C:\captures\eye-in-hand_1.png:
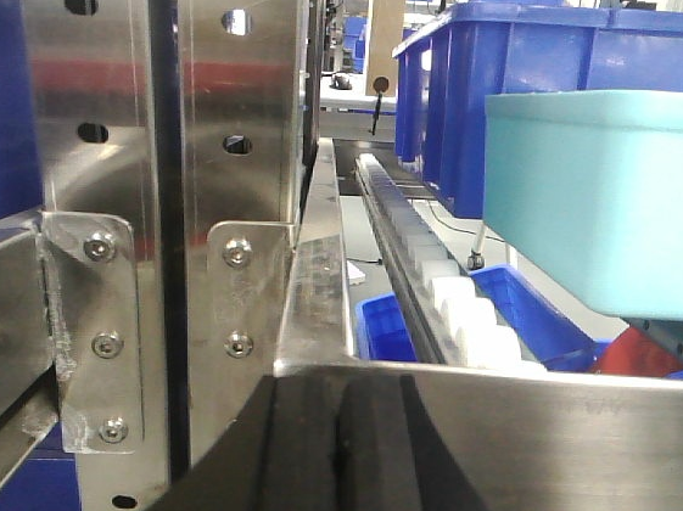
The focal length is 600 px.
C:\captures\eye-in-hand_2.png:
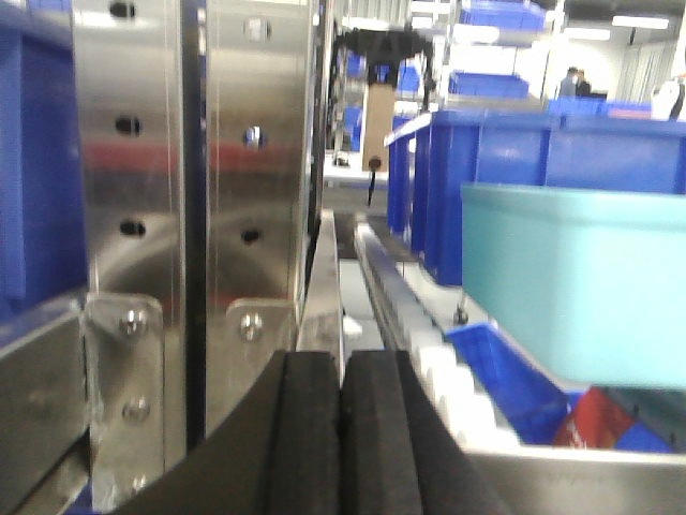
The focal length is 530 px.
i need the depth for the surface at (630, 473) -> around 9.2 inches
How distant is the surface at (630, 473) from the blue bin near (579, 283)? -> around 4.2 inches
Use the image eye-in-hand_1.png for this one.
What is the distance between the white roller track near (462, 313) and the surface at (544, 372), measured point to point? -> around 3.9 inches
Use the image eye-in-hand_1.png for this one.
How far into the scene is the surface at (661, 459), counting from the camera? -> around 7.4 inches
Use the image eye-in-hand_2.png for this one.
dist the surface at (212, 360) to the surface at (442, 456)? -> around 9.0 inches
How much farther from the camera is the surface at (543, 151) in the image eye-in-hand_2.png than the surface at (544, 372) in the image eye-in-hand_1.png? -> 13.5 inches
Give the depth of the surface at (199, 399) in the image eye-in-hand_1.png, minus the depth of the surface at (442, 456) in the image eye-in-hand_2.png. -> 9.2 inches
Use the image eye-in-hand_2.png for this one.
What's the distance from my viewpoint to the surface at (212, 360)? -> around 11.4 inches
